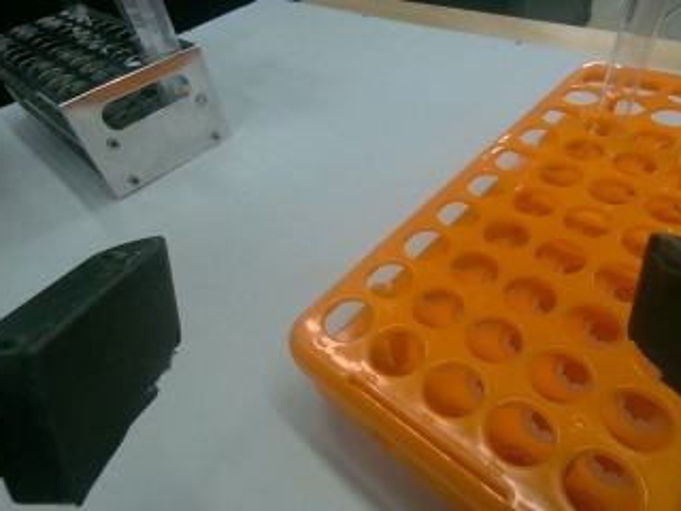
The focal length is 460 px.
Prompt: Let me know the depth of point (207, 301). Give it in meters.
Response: It's roughly 0.255 meters from the lens.

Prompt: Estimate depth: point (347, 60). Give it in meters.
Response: About 0.447 meters.

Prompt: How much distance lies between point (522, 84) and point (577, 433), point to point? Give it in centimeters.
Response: It comes to 30.7 centimeters.

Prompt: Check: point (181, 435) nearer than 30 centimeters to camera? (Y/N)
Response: Y

